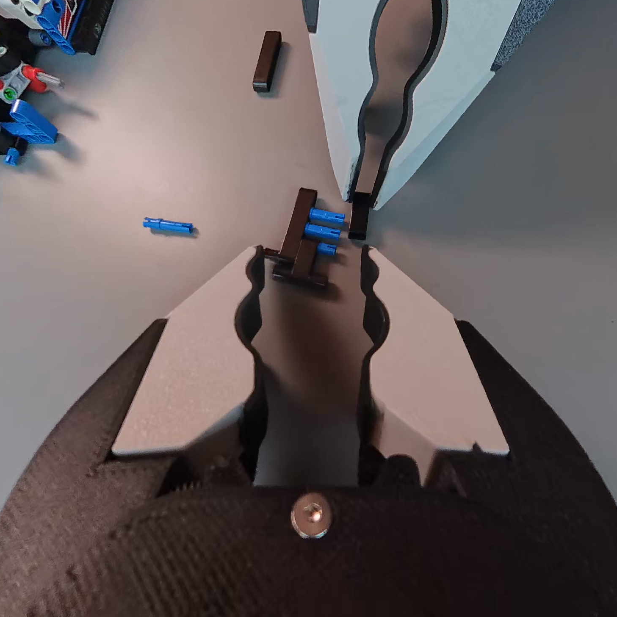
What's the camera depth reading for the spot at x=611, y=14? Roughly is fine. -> It's 6 inches away.
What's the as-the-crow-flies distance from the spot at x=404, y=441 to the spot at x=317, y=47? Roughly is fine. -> Estimated: 5 inches.
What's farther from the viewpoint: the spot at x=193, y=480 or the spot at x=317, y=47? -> My answer is the spot at x=317, y=47.
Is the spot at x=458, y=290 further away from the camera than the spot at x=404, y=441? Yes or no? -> Yes.
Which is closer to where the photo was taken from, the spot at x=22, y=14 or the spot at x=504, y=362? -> Going with the spot at x=504, y=362.
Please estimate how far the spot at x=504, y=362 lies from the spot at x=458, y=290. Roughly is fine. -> Around 3 inches, point to point.
